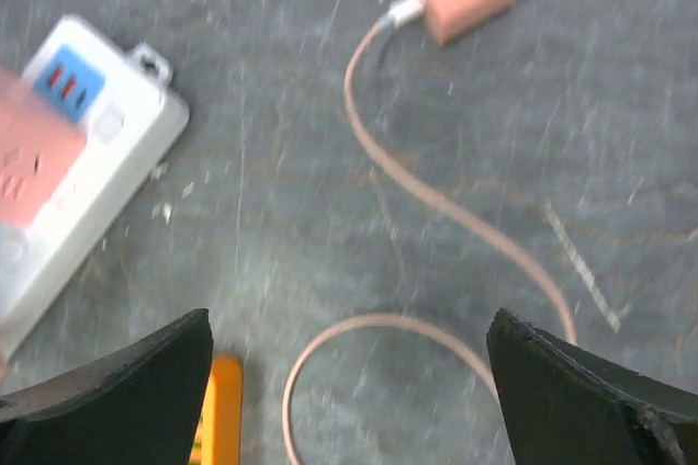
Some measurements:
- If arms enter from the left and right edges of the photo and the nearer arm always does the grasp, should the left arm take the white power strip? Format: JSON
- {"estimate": "yes"}
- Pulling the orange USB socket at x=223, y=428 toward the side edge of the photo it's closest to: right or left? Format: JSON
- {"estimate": "left"}
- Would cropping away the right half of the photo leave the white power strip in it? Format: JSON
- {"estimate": "yes"}
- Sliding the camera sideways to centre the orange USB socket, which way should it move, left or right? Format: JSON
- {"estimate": "left"}
